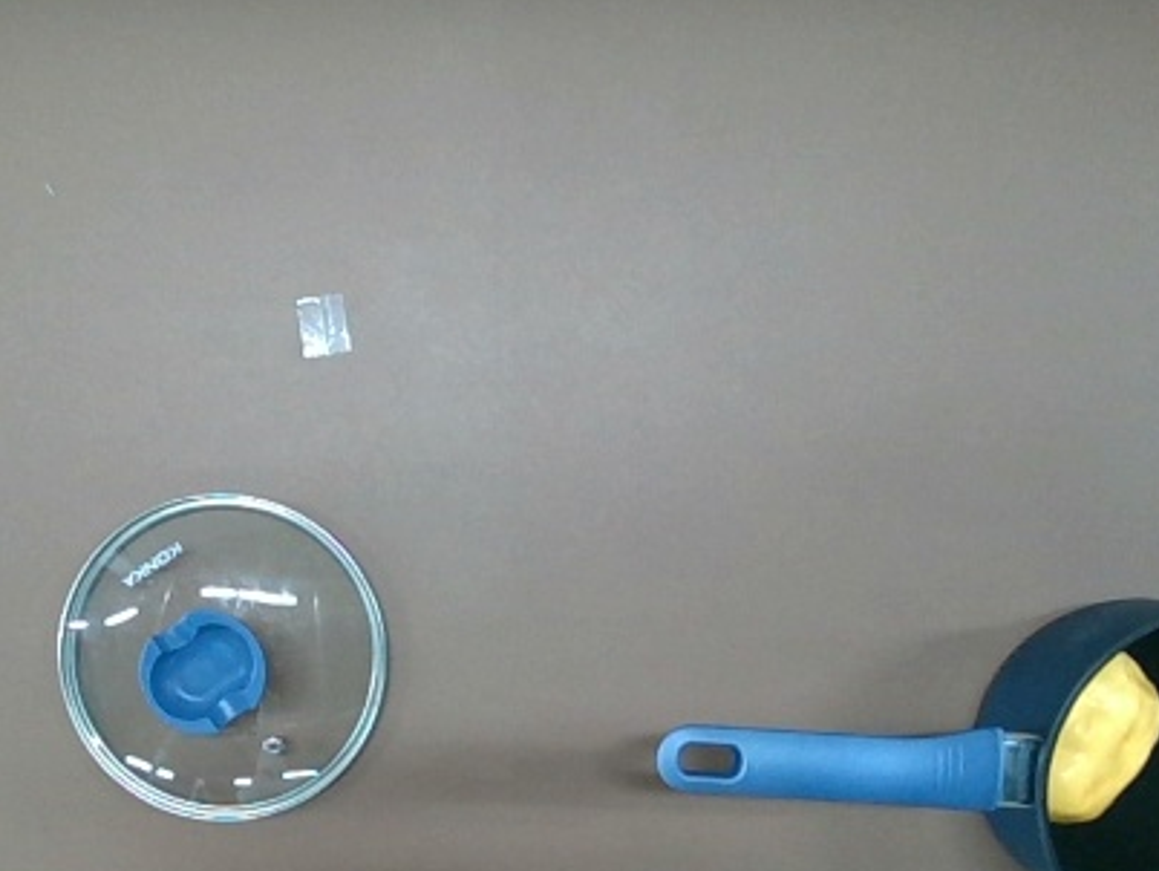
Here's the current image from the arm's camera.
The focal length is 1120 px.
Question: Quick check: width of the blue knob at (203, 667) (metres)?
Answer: 0.061 m

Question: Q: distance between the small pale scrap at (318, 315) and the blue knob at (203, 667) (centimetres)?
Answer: 18.9 cm

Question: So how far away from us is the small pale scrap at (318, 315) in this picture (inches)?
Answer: 22.7 in

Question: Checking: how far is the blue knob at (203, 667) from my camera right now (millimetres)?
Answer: 558 mm

